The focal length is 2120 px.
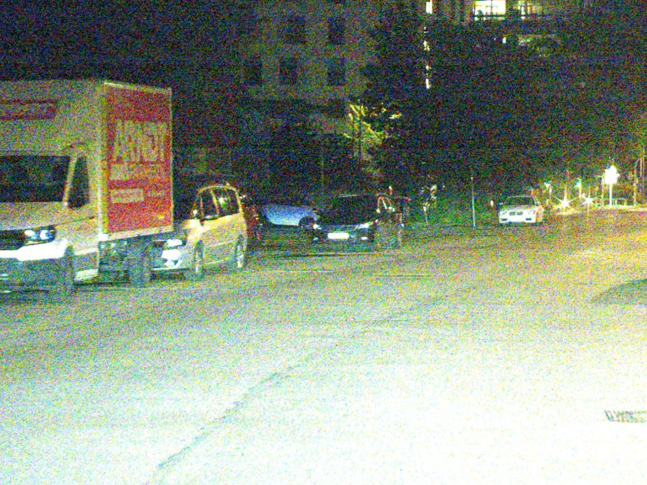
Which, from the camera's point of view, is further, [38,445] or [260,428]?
[260,428]

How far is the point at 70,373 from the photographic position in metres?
18.3

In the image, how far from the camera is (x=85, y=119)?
30919 mm

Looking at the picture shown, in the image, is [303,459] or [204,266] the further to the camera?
[204,266]

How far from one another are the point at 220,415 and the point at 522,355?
18.4ft

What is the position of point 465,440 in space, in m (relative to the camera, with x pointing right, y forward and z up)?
(0.90, 13.53, -1.26)

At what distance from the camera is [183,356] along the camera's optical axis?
19.9 meters

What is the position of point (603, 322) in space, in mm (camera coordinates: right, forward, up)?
(3417, 25822, -969)

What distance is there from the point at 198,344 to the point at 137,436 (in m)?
7.88

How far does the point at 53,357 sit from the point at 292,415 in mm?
5272

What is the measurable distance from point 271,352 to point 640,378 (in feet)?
13.7

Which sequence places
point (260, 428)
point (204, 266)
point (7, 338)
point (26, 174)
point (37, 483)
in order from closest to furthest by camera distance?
point (37, 483), point (260, 428), point (7, 338), point (26, 174), point (204, 266)

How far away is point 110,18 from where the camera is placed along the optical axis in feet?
131

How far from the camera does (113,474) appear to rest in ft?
39.5

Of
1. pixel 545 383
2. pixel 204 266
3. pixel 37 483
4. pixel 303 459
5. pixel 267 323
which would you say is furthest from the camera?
pixel 204 266

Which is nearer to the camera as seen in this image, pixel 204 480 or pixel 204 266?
pixel 204 480

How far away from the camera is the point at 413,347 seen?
21.3m

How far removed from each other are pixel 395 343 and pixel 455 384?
14.6 feet

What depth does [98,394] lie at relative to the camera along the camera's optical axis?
1652 centimetres

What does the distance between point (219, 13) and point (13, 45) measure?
21.5 feet

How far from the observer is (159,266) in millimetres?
34276

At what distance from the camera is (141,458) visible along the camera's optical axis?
12.7 meters

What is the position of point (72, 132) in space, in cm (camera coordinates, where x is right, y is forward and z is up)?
(-361, 3074, 157)
